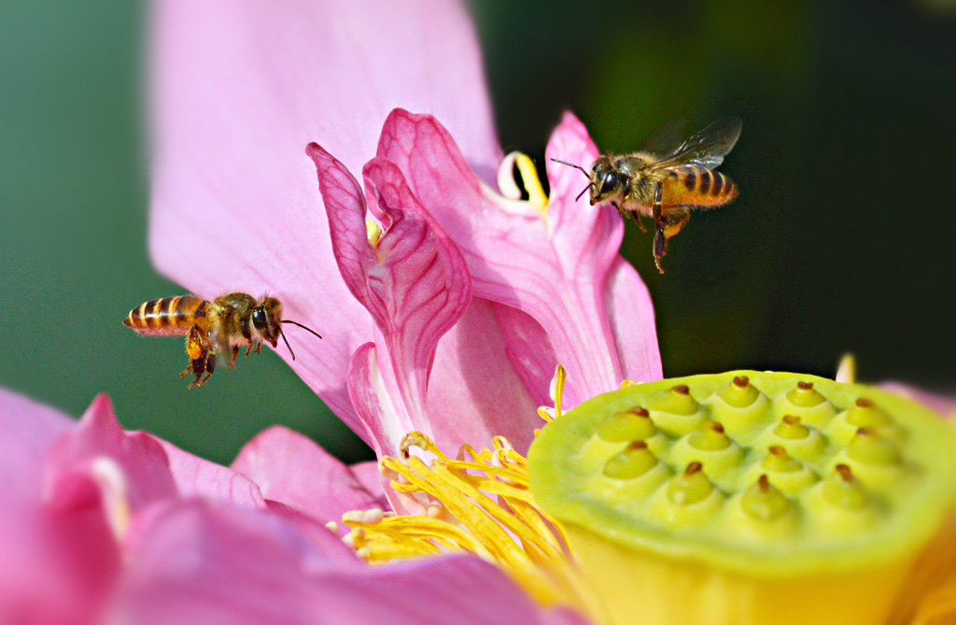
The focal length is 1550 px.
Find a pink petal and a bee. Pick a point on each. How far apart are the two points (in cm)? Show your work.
Pink petal: at (394, 276), depth ~ 11.4 cm
Bee: at (212, 327), depth ~ 11.8 cm
Offset in the image plane ~ 1.5 cm
Depth offset = 11.8 - 11.4 = 0.4 cm
Total distance = sqrt(offset in the image plane**2 + depth offset**2) = sqrt(1.5**2 + 0.4**2) = 1.6 cm
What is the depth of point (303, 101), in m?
0.129
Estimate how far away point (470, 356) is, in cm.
12.9
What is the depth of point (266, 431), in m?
0.129
